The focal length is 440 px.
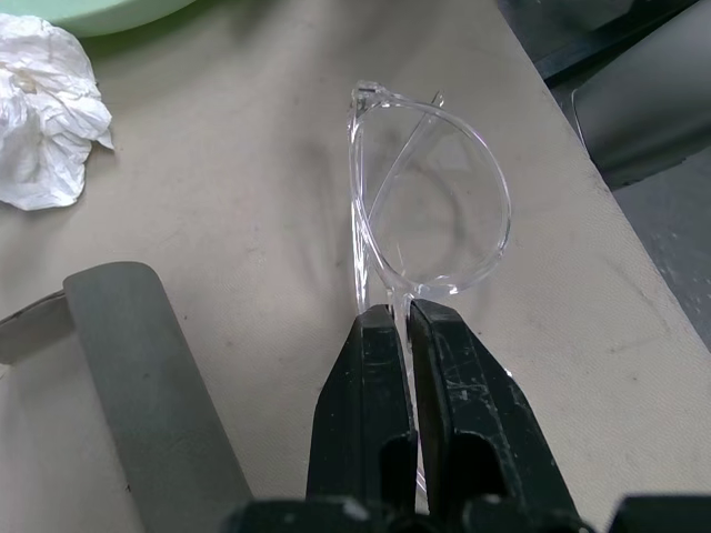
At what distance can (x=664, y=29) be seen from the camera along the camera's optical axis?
11.61 inches

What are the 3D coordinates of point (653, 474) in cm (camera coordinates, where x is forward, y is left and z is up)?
(11.4, -8.1, -5.4)

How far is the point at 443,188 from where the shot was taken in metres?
0.138

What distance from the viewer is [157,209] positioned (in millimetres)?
148

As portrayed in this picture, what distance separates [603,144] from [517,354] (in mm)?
288

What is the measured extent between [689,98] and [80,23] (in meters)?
0.342

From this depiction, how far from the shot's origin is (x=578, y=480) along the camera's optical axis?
0.382ft

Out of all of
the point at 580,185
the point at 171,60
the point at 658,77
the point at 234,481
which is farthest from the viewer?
the point at 658,77

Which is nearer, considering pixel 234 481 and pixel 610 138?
pixel 234 481

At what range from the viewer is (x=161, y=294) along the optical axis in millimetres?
128

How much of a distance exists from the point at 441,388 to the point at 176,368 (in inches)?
3.02

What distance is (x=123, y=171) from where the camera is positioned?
6.03 inches

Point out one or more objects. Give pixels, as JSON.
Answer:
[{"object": "clear glasses", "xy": [434, 207]}]

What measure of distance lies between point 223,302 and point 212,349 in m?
0.015

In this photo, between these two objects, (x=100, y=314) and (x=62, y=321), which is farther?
(x=62, y=321)

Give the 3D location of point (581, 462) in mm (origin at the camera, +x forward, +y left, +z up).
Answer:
(117, -63, -52)

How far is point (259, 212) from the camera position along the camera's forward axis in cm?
14.3

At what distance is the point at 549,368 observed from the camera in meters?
0.123
